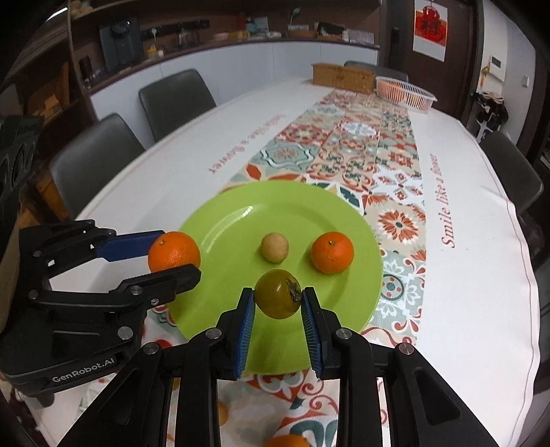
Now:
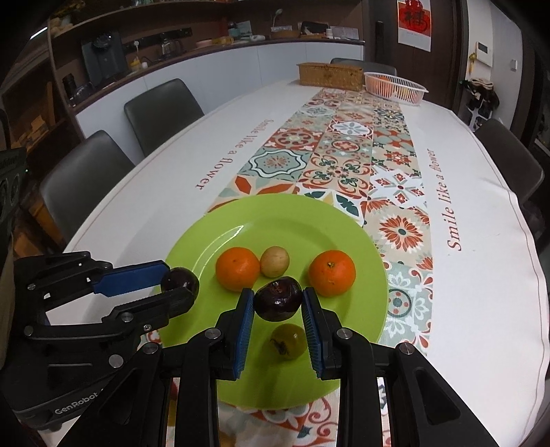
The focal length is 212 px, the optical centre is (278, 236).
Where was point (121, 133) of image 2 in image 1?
[135, 118]
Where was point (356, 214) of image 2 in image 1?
[358, 205]
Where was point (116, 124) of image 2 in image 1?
[129, 108]
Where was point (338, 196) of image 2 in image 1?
[341, 188]
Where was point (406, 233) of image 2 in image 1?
[402, 226]
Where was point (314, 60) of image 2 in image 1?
[328, 61]
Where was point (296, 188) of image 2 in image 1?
[303, 178]
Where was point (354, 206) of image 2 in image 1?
[356, 199]
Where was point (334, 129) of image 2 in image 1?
[342, 128]
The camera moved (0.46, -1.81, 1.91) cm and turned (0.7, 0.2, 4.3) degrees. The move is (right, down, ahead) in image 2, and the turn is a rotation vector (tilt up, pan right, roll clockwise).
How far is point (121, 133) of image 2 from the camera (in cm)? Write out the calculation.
In image 1: (135, 118)
Lens distortion: too large to triangulate
Depth by eye: about 67.8 cm
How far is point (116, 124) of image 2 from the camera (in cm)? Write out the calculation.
In image 1: (129, 108)
Lens distortion: too large to triangulate
Depth by eye: about 63.1 cm
